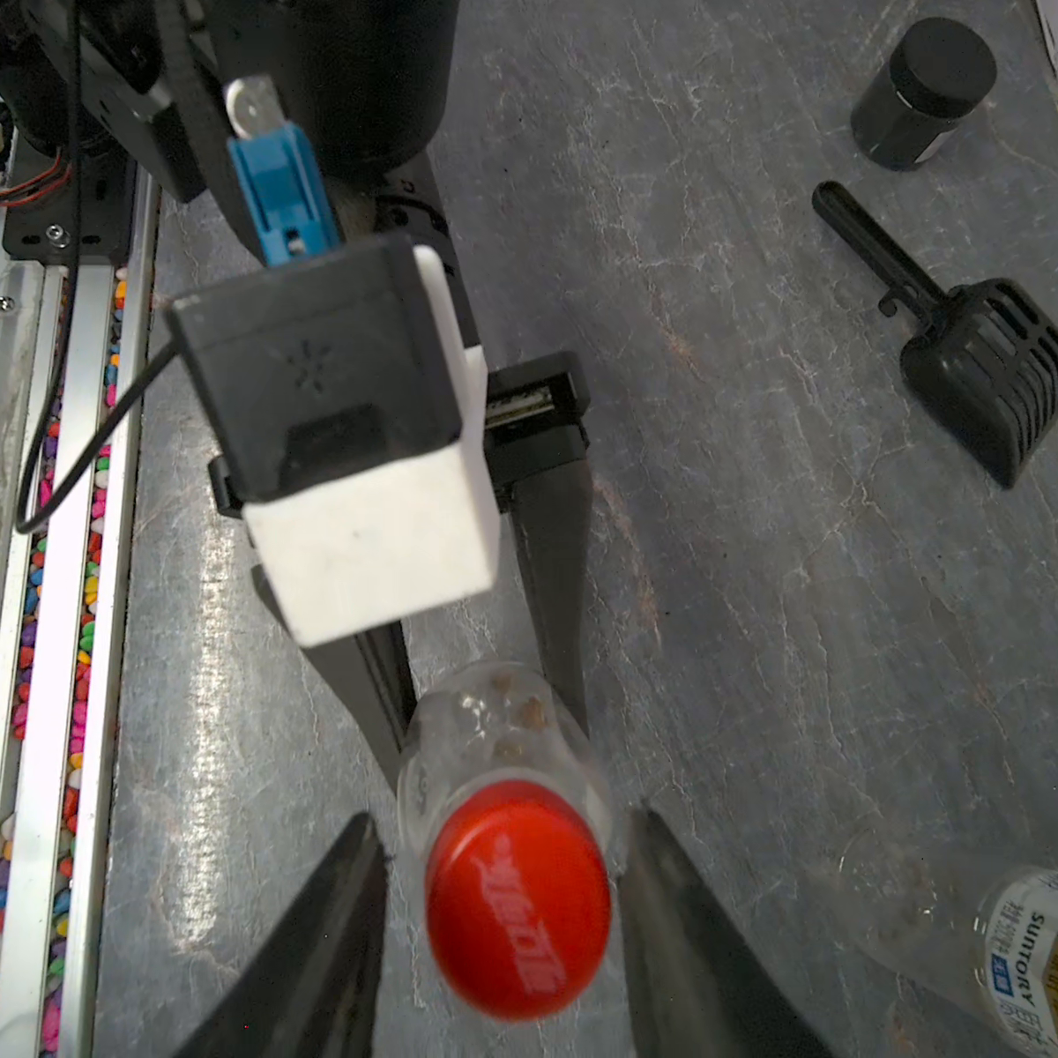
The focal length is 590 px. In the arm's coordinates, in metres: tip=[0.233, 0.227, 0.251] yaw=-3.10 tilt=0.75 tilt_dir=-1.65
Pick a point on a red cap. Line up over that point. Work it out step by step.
Red cap: pixel (517, 898)
Going straight down, the gripper lands at: (504, 852)
Error right in the image ≈ 0.002 m
Error up in the image ≈ -0.006 m
Image right, in the arm's axes = (cos(yaw), sin(yaw)) = (cos(-3.10), sin(-3.10)) = (-0.999, -0.042)
Image up, in the arm's axes = (-sin(yaw), cos(yaw)) = (0.042, -0.999)
Move = error right * image right + error up * image up = 0.002 * (-0.999, -0.042) + (-0.006) * (0.042, -0.999) = (-0.002, 0.006) m
Goal = tip + move = (0.233, 0.227) + (-0.002, 0.006) = (0.231, 0.233) m
Distance to move = sqrt((-0.002)^2 + 0.006^2) = 0.006 m
Already lined up (within 0.02 m)? 0.006 < 0.02, so yes
